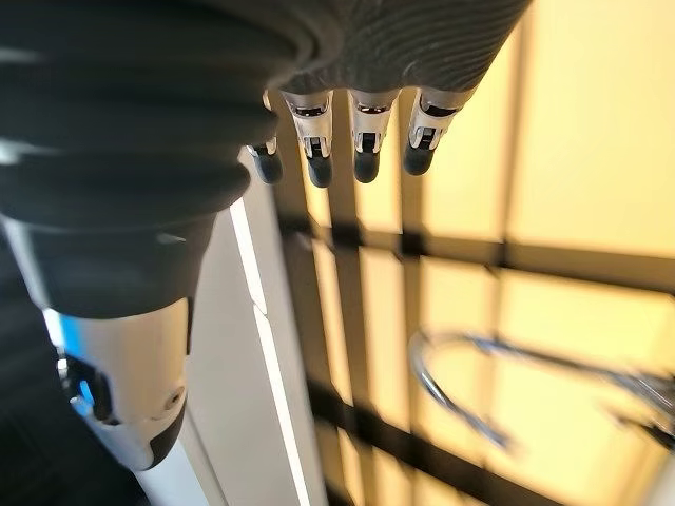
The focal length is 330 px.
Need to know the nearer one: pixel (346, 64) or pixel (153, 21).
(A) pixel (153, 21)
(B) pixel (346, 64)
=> (A) pixel (153, 21)
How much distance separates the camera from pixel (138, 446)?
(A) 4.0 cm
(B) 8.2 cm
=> (B) 8.2 cm
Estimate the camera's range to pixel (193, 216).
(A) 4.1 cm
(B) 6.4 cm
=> (B) 6.4 cm
